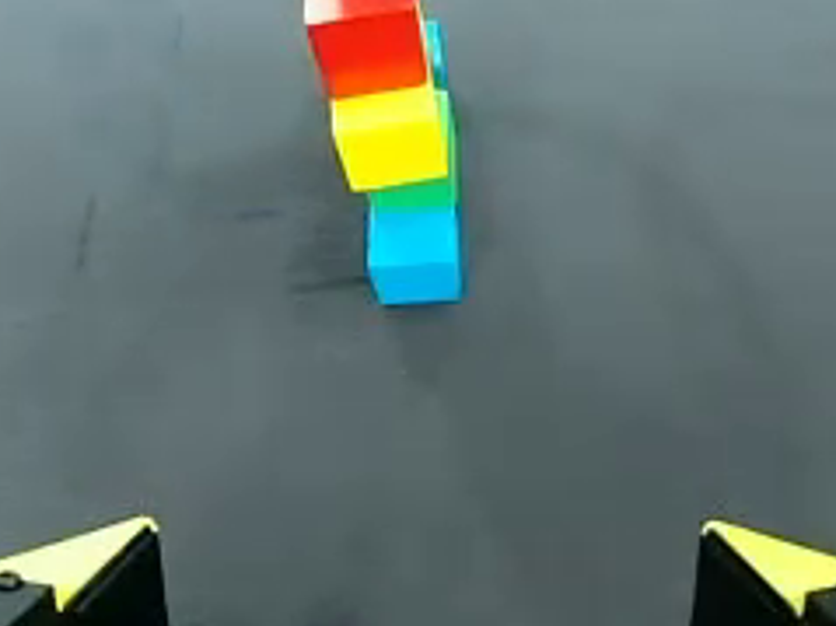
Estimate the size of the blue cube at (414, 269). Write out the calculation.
Actual size ≈ 3.4 cm
Edges: (414, 208), (414, 302)
Apparent size = 302 − 208 = 94 px
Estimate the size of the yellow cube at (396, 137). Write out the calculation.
Actual size ≈ 3.1 cm
Edges: (339, 147), (446, 129)
Apparent size = √((446 − 339)² + (147 − 129)²) = 109 px
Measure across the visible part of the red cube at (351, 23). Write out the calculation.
Actual size ≈ 2.9 cm
Edges: (310, 30), (417, 14)
Apparent size = √((417 − 310)² + (30 − 14)²) = 108 px
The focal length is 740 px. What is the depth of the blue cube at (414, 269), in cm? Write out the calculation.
Depth = focal length × actual size / apparent size = 740 × 3.4 / 94 = 26.8 cm
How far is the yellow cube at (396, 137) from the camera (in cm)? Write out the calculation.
Depth = focal length × actual size / apparent size = 740 × 3.1 / 109 = 21.0 cm
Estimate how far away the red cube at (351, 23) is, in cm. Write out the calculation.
Depth = focal length × actual size / apparent size = 740 × 2.9 / 108 = 19.9 cm
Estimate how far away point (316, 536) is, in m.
0.240
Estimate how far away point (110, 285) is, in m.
0.297
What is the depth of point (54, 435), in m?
0.266
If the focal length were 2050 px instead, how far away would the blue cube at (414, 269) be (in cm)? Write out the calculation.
Depth = focal length × actual size / apparent size = 2050 × 3.4 / 94 = 74.1 cm
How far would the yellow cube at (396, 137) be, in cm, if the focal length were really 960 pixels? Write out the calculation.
Depth = focal length × actual size / apparent size = 960 × 3.1 / 109 = 27.3 cm
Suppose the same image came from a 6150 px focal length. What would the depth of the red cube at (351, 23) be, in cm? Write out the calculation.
Depth = focal length × actual size / apparent size = 6150 × 2.9 / 108 = 165.1 cm
